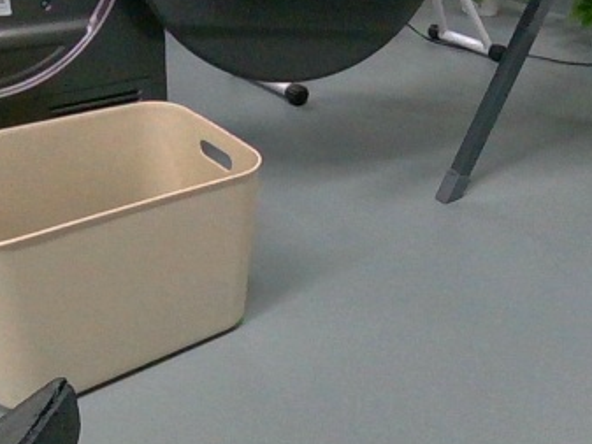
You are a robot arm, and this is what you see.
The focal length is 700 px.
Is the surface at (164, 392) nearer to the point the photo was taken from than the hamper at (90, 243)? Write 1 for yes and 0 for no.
0

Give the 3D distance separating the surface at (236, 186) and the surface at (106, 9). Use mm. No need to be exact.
Approx. 418 mm

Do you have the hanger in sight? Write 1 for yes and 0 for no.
0

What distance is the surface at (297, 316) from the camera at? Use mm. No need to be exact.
Approx. 998 mm

